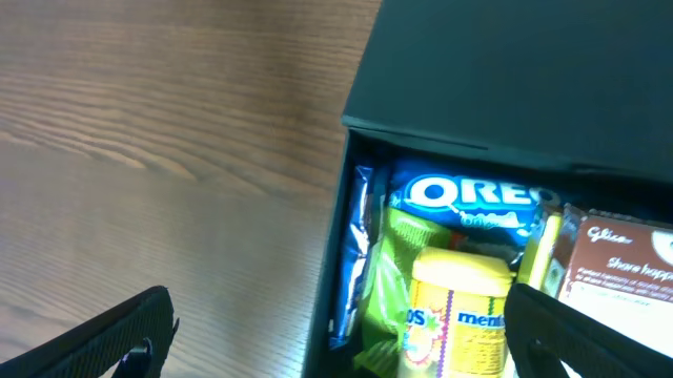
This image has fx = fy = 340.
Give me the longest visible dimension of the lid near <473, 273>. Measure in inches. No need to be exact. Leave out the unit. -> 2
